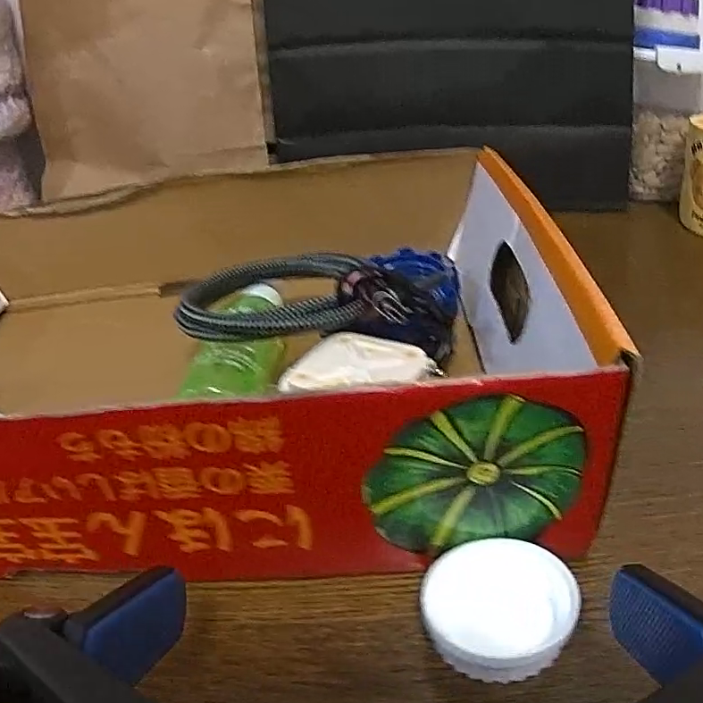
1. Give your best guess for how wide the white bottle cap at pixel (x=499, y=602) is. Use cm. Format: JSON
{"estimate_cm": 4}
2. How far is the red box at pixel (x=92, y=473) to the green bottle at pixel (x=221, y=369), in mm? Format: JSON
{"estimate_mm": 82}
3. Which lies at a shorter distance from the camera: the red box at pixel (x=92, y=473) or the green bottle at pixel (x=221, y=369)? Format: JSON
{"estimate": "red box"}
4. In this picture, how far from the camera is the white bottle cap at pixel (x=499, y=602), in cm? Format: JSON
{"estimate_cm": 17}
